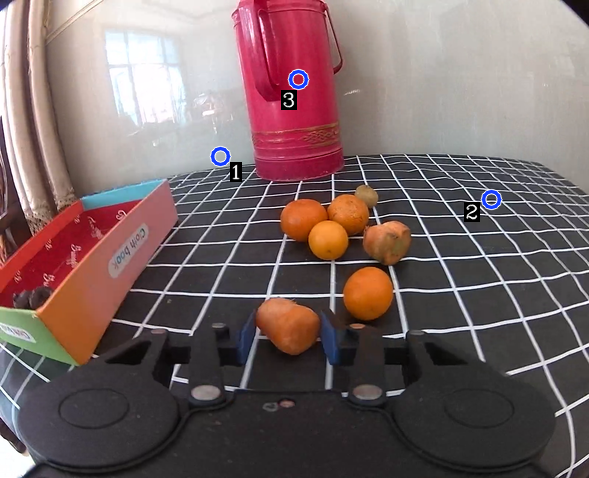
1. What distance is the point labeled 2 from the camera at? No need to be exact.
Around 28 centimeters
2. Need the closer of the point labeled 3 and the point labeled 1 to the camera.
The point labeled 3
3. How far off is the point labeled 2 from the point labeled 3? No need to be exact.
Around 31 centimeters
